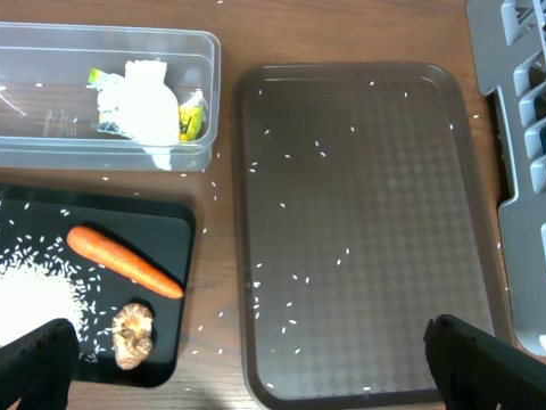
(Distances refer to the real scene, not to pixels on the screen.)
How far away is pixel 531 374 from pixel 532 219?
42.6cm

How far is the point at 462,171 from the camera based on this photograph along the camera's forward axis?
47.4cm

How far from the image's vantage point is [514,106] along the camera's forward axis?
45.0 centimetres

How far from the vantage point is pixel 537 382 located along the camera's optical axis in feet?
0.207

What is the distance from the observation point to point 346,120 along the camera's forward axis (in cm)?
47.9

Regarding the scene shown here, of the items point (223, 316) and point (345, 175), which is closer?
point (223, 316)

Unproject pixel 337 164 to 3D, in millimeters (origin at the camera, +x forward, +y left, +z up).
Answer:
(462, -79, 50)

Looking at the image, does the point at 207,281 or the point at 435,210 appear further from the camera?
the point at 435,210

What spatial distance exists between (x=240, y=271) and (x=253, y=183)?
10.5 centimetres

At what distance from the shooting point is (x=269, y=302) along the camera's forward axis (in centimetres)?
41.1

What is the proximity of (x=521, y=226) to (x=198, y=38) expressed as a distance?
0.415 metres

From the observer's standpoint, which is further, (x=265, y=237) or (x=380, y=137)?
(x=380, y=137)

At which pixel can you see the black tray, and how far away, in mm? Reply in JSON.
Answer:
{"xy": [171, 330], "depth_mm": 395}

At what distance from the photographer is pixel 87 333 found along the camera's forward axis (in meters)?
0.385

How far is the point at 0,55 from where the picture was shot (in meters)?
0.404

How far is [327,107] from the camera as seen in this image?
481 millimetres

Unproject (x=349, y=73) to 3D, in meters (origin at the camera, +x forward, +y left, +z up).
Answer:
(0.497, -0.101, 0.175)

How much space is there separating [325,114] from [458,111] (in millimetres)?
175
